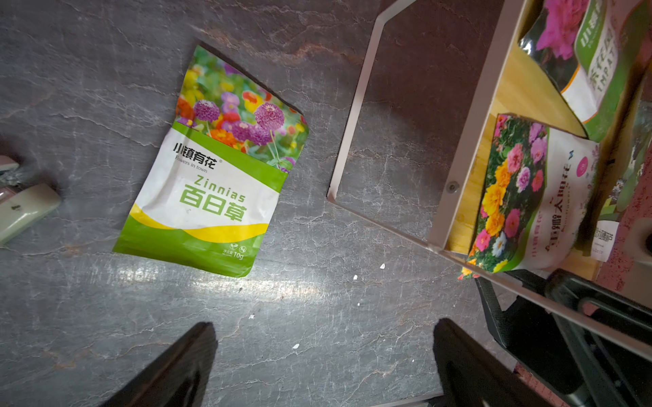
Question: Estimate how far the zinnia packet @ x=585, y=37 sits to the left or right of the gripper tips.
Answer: 16.7 centimeters to the right

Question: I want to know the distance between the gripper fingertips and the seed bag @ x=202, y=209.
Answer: Approximately 17.3 centimeters

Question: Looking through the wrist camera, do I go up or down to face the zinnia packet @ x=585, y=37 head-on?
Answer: Up

